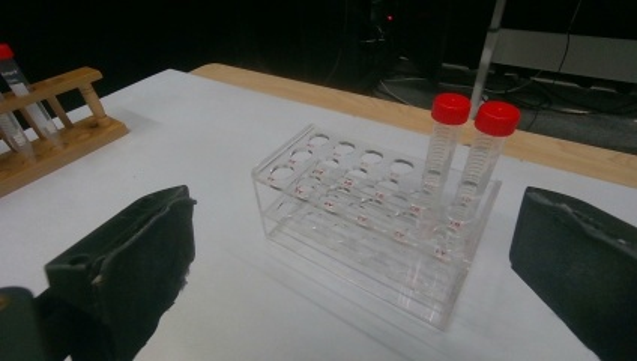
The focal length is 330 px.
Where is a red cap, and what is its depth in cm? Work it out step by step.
Position in the image: (452, 104)
Edges: (433, 109), (469, 109)
Size in the image = 469 - 433 = 36 px
True size ≈ 1.9 cm
Depth = focal length · true size / size in the image = 330 · 1.9 / 36 = 17.4 cm
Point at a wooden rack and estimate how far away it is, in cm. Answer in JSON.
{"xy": [87, 134], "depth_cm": 41.5}
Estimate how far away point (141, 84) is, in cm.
56.6
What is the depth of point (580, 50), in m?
1.322
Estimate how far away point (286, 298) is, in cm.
23.8
